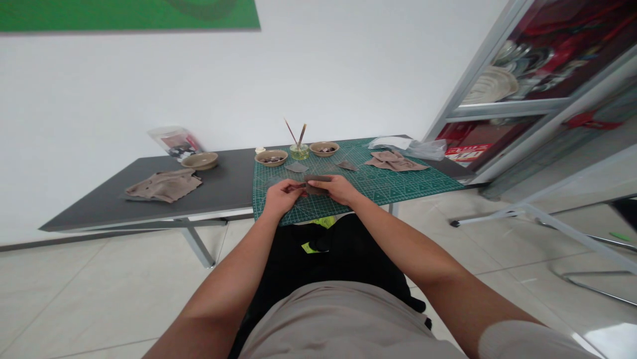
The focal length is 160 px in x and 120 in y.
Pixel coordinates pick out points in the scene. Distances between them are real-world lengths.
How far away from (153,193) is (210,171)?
7.01 inches

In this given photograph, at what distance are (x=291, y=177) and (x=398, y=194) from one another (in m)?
0.322

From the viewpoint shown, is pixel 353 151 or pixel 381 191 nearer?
pixel 381 191

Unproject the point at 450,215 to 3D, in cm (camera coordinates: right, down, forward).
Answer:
(110.4, 38.0, 126.9)

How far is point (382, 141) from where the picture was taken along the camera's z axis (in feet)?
2.048

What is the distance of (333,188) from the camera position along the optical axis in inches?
14.68

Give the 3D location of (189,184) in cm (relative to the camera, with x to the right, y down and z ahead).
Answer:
(-38.9, 1.7, 47.8)

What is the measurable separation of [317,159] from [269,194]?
0.294 metres

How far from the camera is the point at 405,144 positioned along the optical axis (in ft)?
1.957

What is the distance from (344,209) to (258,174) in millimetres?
314

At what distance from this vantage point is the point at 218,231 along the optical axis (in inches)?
43.76

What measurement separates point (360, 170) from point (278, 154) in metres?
0.296

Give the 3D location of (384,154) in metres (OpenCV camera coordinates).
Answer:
(0.247, -0.125, 0.562)

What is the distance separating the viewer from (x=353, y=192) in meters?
0.368

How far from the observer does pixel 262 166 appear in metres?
0.549

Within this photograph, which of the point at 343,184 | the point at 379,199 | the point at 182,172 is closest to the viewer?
the point at 343,184

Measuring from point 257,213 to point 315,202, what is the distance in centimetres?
15.5

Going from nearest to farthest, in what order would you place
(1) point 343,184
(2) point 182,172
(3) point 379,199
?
(1) point 343,184
(3) point 379,199
(2) point 182,172

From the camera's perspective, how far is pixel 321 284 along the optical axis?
1.077 feet

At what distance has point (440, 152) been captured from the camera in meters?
0.564

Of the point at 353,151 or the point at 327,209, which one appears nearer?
the point at 327,209

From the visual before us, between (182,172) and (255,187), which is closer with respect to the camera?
(255,187)

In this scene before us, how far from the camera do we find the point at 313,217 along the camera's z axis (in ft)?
1.300
